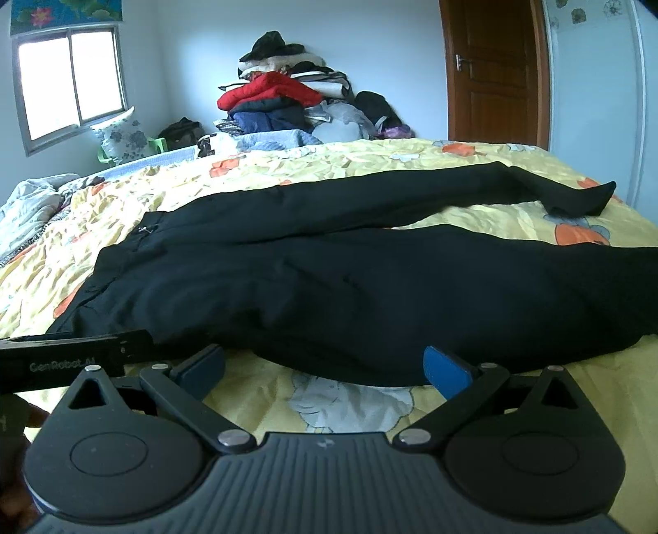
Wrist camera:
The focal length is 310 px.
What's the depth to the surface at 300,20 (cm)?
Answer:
182.4
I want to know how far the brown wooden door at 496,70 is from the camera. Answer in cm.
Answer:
169.6
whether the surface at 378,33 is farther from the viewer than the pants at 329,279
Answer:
yes
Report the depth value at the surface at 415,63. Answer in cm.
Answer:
187.9
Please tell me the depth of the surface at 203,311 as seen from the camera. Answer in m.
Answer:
0.258
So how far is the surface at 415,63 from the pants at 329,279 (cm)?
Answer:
239.1
